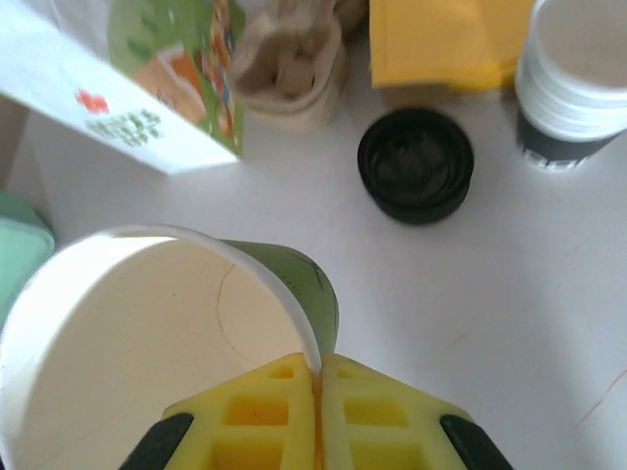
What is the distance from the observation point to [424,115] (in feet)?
1.02

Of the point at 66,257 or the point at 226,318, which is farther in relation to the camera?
the point at 226,318

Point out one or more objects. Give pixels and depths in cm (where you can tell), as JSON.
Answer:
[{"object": "cup", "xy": [306, 286]}, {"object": "loose black lid", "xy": [415, 164], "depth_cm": 32.4}]

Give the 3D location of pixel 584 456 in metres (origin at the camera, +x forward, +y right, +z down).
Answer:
(0.292, 0.208, 0.169)

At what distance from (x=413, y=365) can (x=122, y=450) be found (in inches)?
10.93

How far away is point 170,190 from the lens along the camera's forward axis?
1.593 ft

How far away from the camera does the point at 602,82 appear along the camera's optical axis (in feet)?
0.64

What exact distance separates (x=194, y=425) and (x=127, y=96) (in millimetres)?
325

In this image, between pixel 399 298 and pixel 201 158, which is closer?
pixel 399 298

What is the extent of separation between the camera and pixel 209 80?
0.40 meters

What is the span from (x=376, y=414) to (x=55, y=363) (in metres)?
0.09

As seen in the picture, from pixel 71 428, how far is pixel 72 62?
10.52 inches

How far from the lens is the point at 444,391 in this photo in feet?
1.09

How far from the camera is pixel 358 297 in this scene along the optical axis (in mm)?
376

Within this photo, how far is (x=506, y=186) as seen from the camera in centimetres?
34.8

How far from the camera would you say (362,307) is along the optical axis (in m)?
0.37

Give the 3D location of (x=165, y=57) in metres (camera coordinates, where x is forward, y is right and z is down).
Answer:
(0.339, -0.130, -0.158)

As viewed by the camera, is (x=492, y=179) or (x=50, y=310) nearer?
(x=50, y=310)
